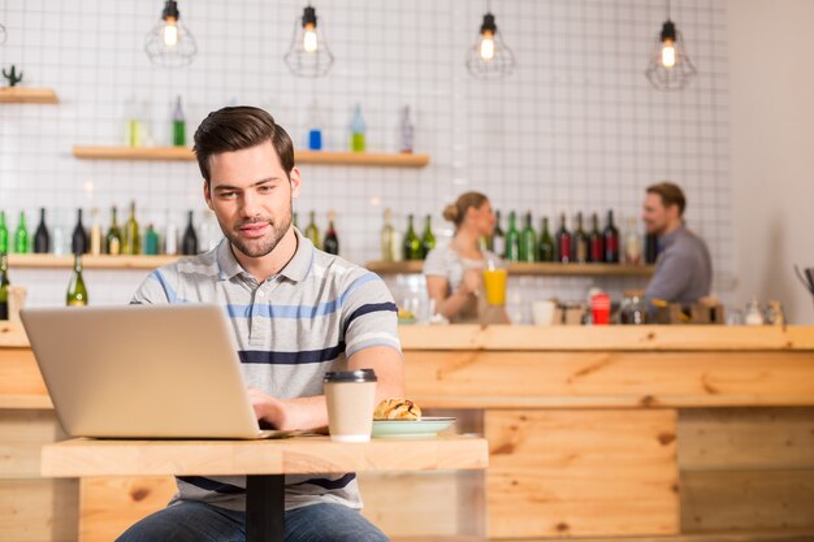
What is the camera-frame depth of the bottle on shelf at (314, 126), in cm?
527.3
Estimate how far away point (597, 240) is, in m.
5.42
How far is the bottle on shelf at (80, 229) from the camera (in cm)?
500.8
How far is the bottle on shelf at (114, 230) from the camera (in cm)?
502.7
